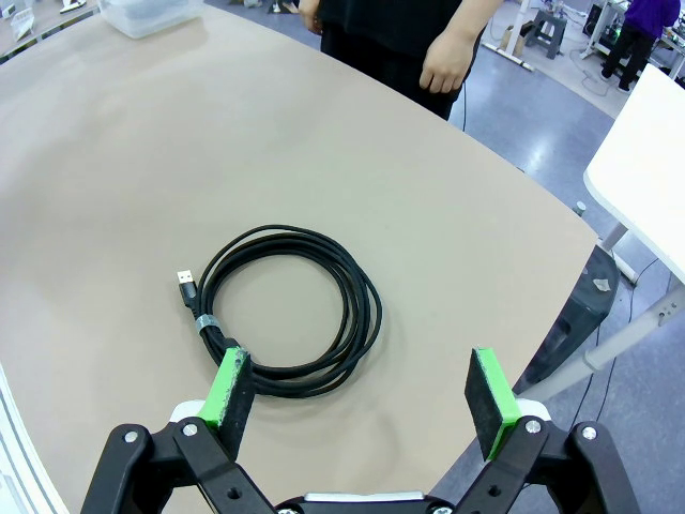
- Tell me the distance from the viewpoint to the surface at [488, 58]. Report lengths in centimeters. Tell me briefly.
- The surface at [488, 58] sits 252.6 centimeters from the camera.
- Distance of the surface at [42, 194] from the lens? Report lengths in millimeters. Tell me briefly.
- Looking through the camera, the surface at [42, 194] is about 372 millimeters away.
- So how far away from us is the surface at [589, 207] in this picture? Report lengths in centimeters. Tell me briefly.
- The distance from the camera to the surface at [589, 207] is 171.4 centimeters.
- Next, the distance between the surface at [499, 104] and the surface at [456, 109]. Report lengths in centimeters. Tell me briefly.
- The surface at [499, 104] and the surface at [456, 109] are 35.4 centimeters apart.
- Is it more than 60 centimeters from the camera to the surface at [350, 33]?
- yes
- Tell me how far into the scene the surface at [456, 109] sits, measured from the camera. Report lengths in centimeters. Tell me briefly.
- From the lens, the surface at [456, 109] is about 205.2 centimeters away.
